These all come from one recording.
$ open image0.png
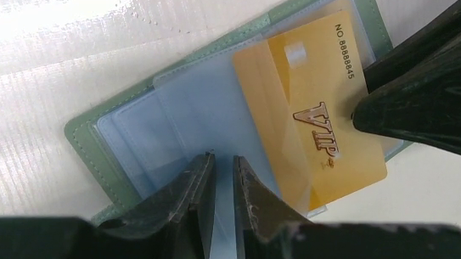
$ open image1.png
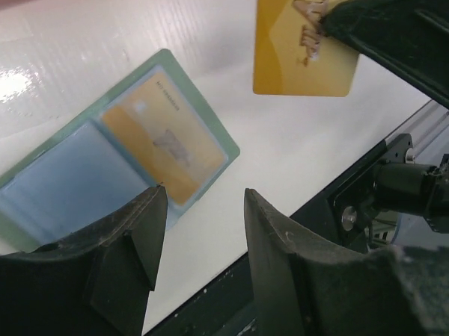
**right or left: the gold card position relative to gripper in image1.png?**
left

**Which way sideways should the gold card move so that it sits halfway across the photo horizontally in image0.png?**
left

